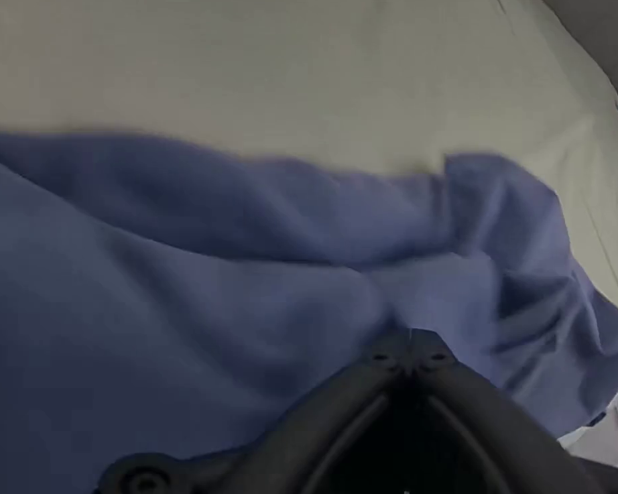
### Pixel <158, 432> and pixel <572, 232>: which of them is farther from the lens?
pixel <572, 232>

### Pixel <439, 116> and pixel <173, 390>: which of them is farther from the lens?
pixel <439, 116>

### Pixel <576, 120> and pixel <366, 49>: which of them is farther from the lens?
pixel <576, 120>

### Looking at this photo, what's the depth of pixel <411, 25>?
295 mm

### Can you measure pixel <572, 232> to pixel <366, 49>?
264 mm

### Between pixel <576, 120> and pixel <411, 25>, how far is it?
364 mm

